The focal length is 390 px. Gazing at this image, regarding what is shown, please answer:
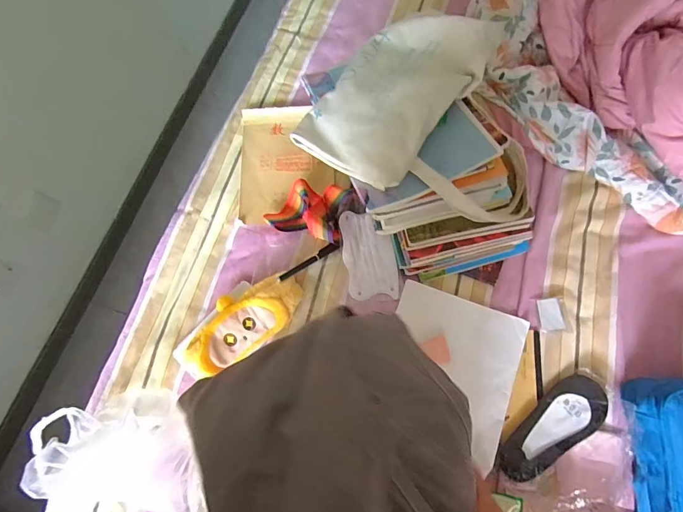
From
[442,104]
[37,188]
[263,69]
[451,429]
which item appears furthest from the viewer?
[37,188]

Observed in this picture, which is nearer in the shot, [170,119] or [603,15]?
[603,15]

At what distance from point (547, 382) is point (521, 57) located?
2.096ft

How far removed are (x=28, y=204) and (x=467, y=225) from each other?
3.343ft

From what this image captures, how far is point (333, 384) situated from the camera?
30.9 centimetres

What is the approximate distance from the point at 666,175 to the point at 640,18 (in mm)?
282

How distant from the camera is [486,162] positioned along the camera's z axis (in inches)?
22.08

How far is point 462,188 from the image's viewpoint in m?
0.578

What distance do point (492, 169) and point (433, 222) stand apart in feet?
0.401

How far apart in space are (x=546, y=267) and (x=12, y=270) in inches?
50.73

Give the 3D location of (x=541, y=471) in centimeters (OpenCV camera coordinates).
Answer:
(30.7, 32.9, 57.6)

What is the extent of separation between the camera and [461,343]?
25.17 inches

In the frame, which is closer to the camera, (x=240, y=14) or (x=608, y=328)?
(x=608, y=328)

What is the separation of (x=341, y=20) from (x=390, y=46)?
0.366 meters

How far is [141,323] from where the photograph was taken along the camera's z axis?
72.4cm

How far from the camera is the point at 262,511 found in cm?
28.5

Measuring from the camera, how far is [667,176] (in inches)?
26.66

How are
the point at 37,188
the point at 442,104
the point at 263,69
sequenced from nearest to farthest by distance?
1. the point at 442,104
2. the point at 263,69
3. the point at 37,188

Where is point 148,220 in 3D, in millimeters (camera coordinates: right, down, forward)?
(-709, -133, 1496)

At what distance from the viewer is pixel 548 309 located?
0.654m

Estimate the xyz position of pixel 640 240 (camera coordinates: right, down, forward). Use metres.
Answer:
(0.559, -0.030, 0.688)

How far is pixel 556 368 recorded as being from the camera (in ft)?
2.054

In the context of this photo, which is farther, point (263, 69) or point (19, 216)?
point (19, 216)
